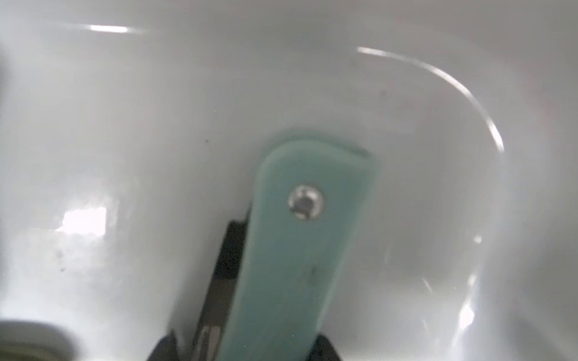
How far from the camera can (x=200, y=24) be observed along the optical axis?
0.223ft

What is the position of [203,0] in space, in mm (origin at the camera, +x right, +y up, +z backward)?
(-15, 30, -66)

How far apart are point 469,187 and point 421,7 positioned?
1.47 inches

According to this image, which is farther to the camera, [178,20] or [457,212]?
[457,212]

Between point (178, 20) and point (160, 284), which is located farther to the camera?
point (160, 284)

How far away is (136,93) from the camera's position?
0.234 feet

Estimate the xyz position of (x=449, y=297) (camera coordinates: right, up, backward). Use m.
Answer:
(0.036, -0.025, -0.100)

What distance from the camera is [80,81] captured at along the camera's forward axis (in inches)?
2.70

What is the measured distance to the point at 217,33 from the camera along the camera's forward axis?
0.069 m

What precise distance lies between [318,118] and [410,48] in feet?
0.069

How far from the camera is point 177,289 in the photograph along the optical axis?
0.090 meters

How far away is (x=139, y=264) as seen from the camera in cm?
8.6

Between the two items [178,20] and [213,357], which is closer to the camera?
[178,20]

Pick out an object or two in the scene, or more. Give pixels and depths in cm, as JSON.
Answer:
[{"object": "blue-green fruit knife", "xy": [281, 275], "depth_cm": 8.0}]

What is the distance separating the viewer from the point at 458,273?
0.320 ft

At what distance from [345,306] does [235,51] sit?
60mm

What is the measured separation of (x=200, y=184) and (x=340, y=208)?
2.8cm

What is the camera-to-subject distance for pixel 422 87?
0.259 feet
